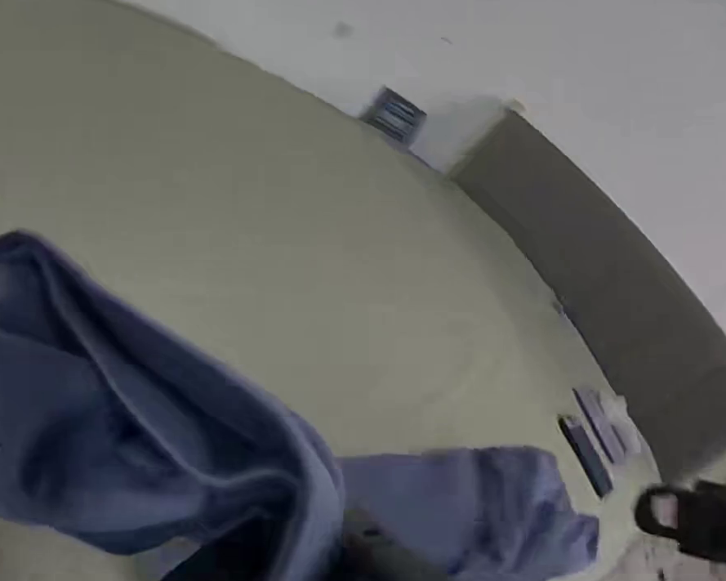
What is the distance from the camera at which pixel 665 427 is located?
0.83 m

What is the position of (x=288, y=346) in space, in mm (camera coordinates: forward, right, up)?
(399, -65, -49)

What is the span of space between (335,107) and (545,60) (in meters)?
0.74

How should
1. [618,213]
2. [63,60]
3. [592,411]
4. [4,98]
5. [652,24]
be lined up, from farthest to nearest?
[652,24], [618,213], [592,411], [63,60], [4,98]

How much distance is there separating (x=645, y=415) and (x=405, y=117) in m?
1.04

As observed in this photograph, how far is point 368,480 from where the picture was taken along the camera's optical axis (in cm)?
33.8

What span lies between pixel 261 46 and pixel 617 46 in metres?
1.24

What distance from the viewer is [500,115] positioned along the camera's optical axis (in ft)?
4.55

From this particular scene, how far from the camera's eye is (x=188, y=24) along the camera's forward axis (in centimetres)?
90.9

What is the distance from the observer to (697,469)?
759 mm

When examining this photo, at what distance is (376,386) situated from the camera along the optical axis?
1.451 ft

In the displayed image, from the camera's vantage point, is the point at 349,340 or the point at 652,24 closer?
the point at 349,340

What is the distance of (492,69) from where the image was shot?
1.32m

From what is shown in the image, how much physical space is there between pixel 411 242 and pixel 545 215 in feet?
1.89

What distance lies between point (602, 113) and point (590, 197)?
0.74m

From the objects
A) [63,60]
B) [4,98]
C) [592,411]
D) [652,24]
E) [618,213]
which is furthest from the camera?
[652,24]

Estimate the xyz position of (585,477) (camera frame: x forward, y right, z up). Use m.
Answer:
(0.623, 0.346, -0.279)

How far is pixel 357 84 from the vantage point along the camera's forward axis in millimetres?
1206

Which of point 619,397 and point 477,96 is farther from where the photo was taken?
point 477,96

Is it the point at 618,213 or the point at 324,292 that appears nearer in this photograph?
the point at 324,292

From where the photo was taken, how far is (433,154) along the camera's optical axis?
147.7 centimetres

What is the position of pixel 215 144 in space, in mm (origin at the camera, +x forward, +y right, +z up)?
(587, -197, 201)

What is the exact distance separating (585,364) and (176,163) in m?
0.88
